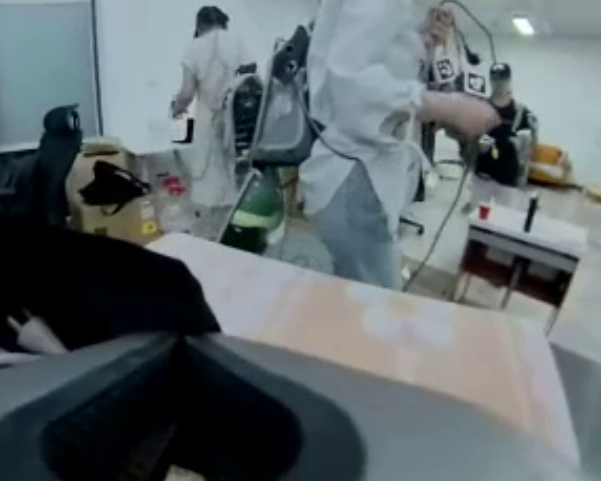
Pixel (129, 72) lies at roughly 1.91 m from the camera.
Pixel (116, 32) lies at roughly 1.72 m from the camera.
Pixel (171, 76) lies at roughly 2.16 m from the camera.
